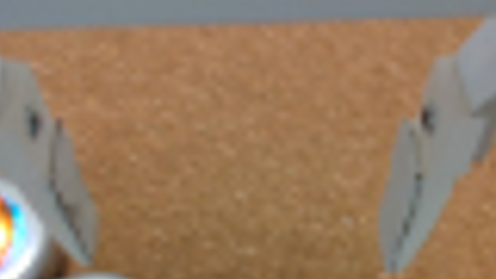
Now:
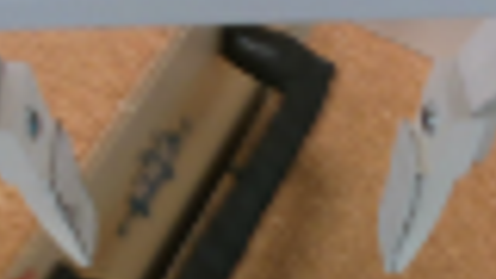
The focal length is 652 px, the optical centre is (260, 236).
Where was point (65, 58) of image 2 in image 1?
[439, 248]
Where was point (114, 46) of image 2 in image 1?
[483, 246]
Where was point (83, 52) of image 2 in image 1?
[456, 246]
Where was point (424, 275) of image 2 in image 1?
out of view
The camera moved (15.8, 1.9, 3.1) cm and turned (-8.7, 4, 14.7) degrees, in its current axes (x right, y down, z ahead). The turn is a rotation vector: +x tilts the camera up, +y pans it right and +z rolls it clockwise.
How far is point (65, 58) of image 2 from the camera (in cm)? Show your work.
Same point in image 1: (439, 248)
Lens distortion: small
Without the rotation = (439, 248) rotated by (8.7, -4, -14.7) degrees = (378, 110)
Parallax in x = 378 - 65 = 313 px
Pixels from centre = 378 - 260 = 118 px
Depth = (focal length * move right - pixels from centre * move ahead) / parallax = (652 * 15.8 - 118 * 3.1) / 313 = (10301.6 - 365.8) / 313 = 9935.8 / 313 = 31.7 cm
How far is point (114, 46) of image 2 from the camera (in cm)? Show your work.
Same point in image 1: (483, 246)
Lens distortion: small
Without the rotation = (483, 246) rotated by (8.7, -4, -14.7) degrees = (419, 97)
Parallax in x = 419 - 114 = 305 px
Pixels from centre = 419 - 260 = 159 px
Depth = (focal length * move right - pixels from centre * move ahead) / parallax = (652 * 15.8 - 159 * 3.1) / 305 = (10301.6 - 492.9) / 305 = 9808.7 / 305 = 32.2 cm
